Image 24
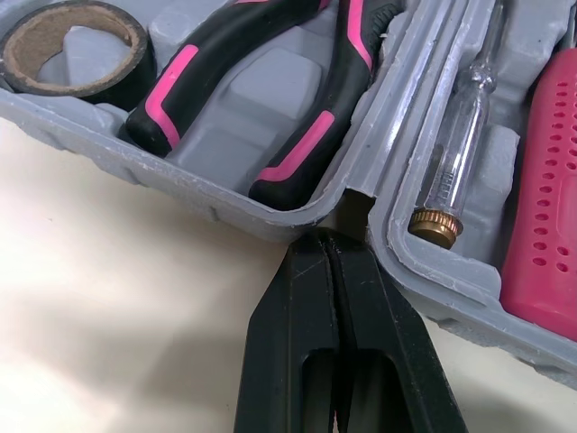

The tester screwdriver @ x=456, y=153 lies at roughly 103 mm from the camera.
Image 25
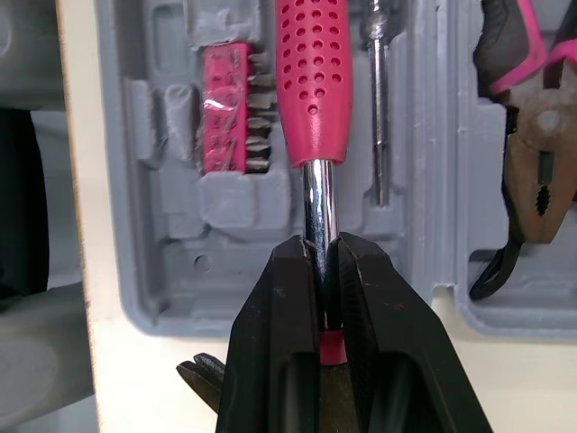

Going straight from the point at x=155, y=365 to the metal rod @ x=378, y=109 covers 147 mm.
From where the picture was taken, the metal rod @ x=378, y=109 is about 128 mm away.
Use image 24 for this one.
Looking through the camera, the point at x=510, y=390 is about 88 mm away.
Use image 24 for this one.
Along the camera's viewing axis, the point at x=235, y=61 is 115 mm out.
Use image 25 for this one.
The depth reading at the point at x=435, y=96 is 123 mm.
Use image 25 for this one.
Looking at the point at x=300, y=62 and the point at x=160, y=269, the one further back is the point at x=160, y=269.
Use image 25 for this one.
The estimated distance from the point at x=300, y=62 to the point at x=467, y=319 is 106 mm.
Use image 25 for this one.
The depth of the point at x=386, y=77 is 128 mm.
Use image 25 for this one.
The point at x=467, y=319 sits 128 mm from the camera.
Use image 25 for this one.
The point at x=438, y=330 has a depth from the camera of 61 mm.
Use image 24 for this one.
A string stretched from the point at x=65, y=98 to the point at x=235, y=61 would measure 51 mm.
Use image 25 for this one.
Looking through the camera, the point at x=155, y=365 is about 161 mm away.
